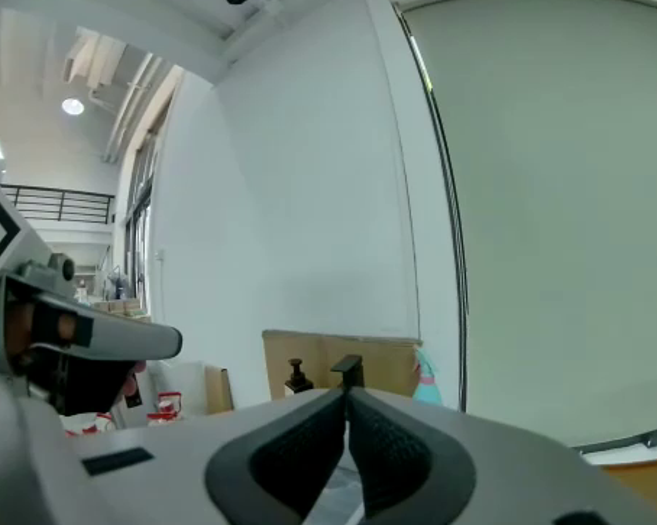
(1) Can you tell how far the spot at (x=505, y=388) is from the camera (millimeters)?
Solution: 502 mm
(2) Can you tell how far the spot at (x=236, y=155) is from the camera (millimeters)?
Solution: 1018 mm
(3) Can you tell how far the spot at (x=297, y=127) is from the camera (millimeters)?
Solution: 811 mm
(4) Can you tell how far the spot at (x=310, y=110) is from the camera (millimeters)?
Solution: 786 mm
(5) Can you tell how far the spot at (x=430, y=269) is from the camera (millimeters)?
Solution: 500 mm
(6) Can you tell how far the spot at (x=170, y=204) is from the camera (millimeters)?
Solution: 1491 mm
